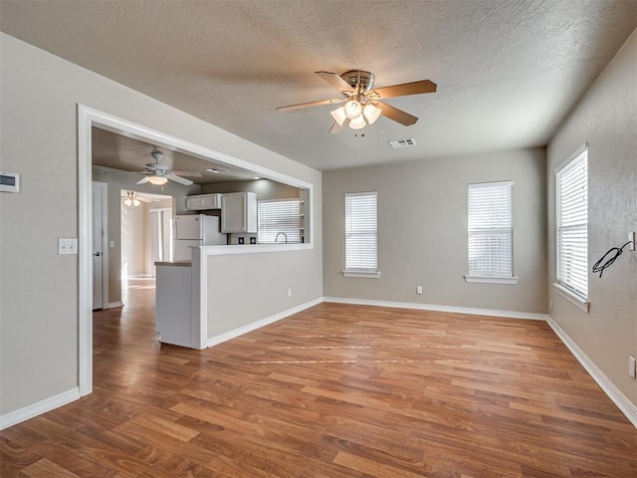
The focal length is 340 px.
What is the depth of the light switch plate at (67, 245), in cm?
245.3
